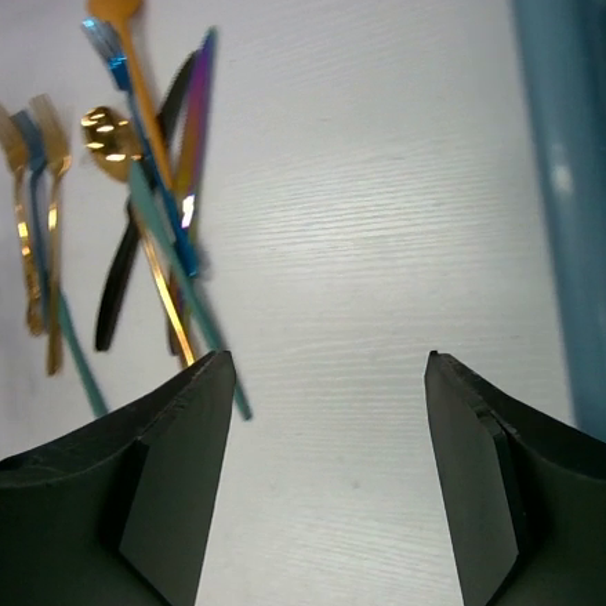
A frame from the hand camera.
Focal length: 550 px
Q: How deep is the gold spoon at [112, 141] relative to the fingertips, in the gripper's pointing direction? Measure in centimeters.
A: 23.8
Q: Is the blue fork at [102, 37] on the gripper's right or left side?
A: left
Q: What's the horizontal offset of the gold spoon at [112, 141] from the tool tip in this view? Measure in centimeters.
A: left by 14.9
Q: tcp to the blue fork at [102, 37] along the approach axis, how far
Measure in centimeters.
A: 31.0
